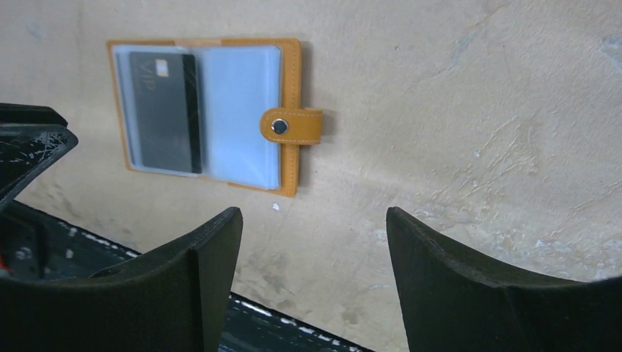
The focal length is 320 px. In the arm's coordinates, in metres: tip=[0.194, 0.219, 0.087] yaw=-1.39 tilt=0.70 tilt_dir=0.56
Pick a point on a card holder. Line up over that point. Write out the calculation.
Card holder: at (255, 91)
Going straight down, the gripper lands at: (348, 176)
Offset right in the image ~ -0.060 m
Offset up in the image ~ 0.058 m
Image right, in the arm's axes = (cos(yaw), sin(yaw)) = (cos(-1.39), sin(-1.39)) = (0.180, -0.984)
Image up, in the arm's axes = (-sin(yaw), cos(yaw)) = (0.984, 0.180)
Move = offset right * image right + offset up * image up = -0.060 * (0.180, -0.984) + 0.058 * (0.984, 0.180) = (0.046, 0.069) m
Target = tip + move = (0.194, 0.219) + (0.046, 0.069) = (0.240, 0.288) m
Length of the move = sqrt(0.046**2 + 0.069**2) = 0.083 m
Lined up to begin with (within 0.02 m)? 0.083 >= 0.02, so no
